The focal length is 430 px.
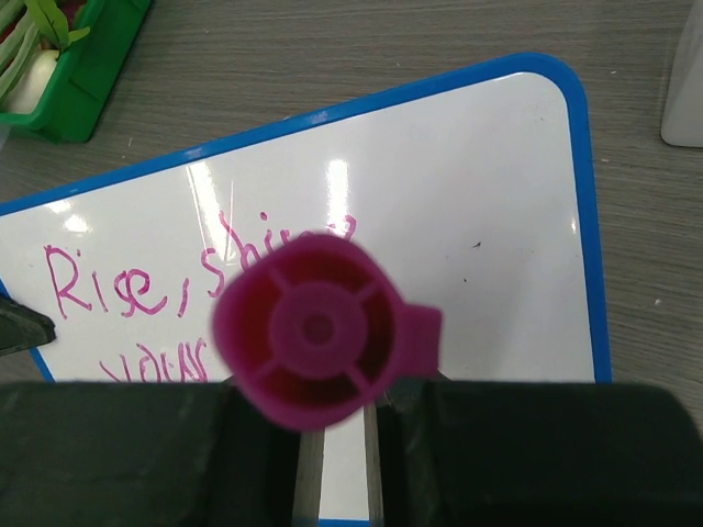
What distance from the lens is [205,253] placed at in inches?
7.83

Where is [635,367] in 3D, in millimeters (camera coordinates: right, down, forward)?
(148, 55, 223)

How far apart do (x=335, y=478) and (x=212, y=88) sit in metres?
0.375

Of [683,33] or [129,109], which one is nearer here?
[683,33]

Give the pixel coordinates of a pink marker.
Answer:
(316, 327)

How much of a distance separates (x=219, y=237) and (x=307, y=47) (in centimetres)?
27.1

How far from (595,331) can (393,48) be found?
0.285 meters

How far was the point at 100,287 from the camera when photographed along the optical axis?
21.8 centimetres

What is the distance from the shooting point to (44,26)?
43.1cm

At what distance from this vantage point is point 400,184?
161 mm

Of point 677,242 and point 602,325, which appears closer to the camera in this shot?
point 602,325

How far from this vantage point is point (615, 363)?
227 millimetres

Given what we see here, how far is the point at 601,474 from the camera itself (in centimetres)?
3.0

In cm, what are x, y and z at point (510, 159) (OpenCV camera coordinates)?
(5.4, -3.5, 14.6)

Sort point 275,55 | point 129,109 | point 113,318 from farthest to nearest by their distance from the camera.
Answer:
1. point 129,109
2. point 275,55
3. point 113,318

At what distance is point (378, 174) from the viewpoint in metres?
0.162

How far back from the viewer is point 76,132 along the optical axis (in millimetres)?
465

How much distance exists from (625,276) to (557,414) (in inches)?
9.69
